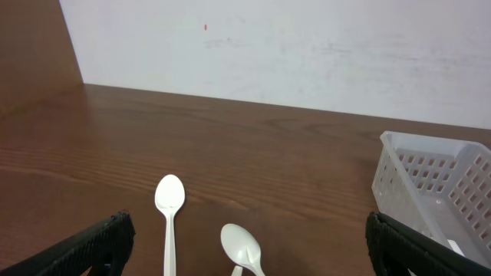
> If this image were projected onto a see-through screen, is the white bin at (432,184) on the right or left for viewers on the projector's side?
right
> If the white bin at (432,184) were pushed directly toward the centre of the photo, which way would it move in the image, left or right?
left
